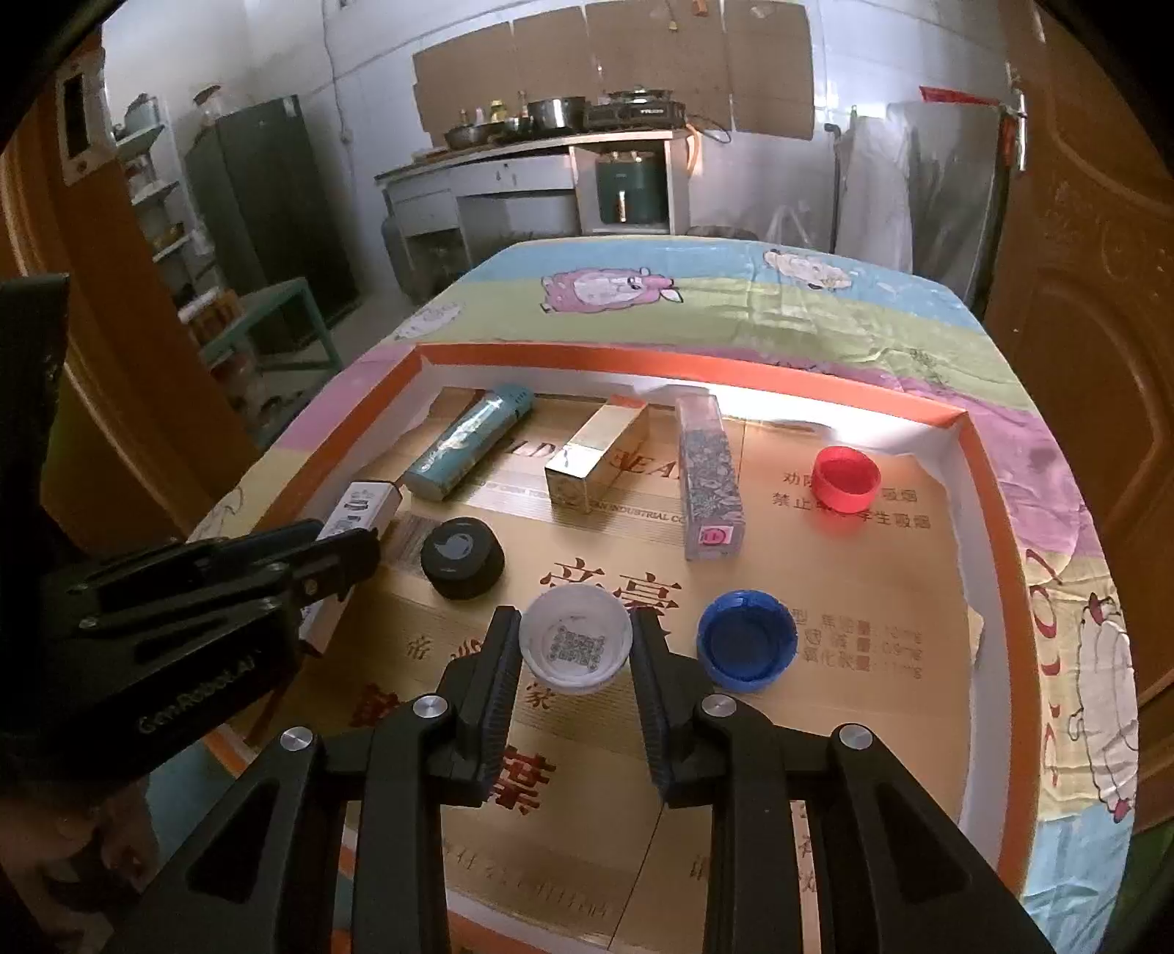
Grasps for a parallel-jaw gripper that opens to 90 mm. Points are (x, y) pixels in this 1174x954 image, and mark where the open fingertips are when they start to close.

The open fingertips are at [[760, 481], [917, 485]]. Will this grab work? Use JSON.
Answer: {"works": true}

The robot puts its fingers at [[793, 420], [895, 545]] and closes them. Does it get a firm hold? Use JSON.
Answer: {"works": false, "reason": "blocked"}

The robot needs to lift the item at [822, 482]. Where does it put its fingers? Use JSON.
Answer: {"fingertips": [[790, 457], [895, 508]]}

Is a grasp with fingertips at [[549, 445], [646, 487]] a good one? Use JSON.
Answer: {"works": true}

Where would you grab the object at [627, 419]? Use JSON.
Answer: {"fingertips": [[564, 440], [649, 465]]}

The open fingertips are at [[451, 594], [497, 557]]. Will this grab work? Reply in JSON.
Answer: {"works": false, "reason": "too_narrow"}

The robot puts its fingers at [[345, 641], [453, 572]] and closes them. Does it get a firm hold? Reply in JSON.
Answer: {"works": false, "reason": "finger_hits_object"}

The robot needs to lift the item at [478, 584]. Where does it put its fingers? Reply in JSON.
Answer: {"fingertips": [[409, 600], [522, 529]]}

